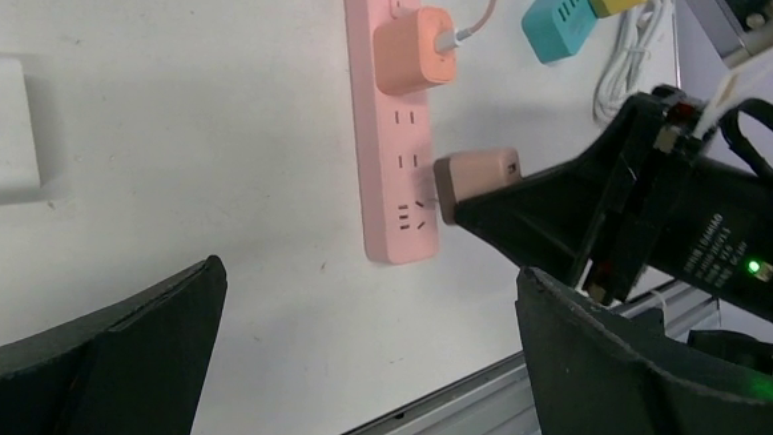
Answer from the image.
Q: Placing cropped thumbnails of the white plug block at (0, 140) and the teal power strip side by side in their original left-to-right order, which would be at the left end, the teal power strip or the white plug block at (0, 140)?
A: the white plug block
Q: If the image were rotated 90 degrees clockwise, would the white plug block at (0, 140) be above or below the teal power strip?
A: above
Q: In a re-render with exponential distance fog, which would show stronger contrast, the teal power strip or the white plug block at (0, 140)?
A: the white plug block
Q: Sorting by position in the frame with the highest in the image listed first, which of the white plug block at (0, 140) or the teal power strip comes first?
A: the teal power strip
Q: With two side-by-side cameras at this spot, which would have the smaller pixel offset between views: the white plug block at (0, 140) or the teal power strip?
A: the teal power strip
